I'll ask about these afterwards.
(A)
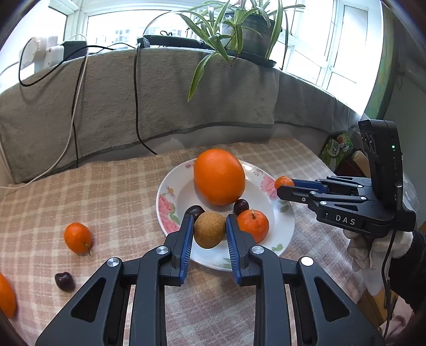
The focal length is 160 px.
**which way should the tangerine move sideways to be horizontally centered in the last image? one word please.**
right

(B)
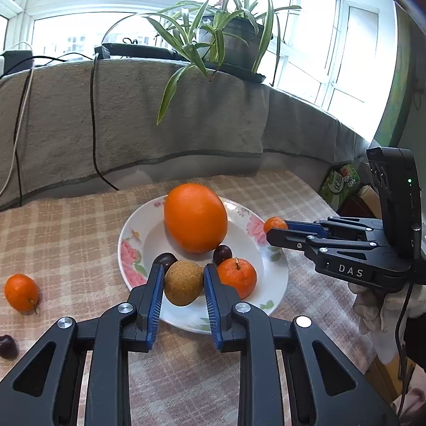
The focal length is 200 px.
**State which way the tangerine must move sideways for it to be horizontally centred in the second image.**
right

